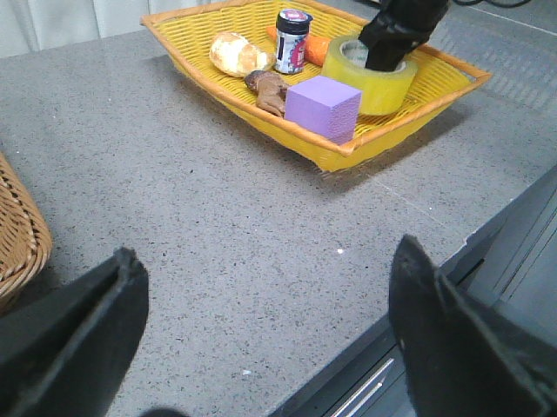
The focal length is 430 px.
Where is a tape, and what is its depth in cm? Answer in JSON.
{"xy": [384, 89], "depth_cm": 49.1}
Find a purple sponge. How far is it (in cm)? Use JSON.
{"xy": [324, 104], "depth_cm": 43.5}
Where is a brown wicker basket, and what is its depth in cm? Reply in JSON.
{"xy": [26, 241], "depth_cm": 29.0}
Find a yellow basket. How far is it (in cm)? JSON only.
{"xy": [184, 30], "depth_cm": 61.3}
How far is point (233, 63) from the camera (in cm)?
58.8
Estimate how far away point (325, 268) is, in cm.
37.1
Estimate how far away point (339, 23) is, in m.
0.668
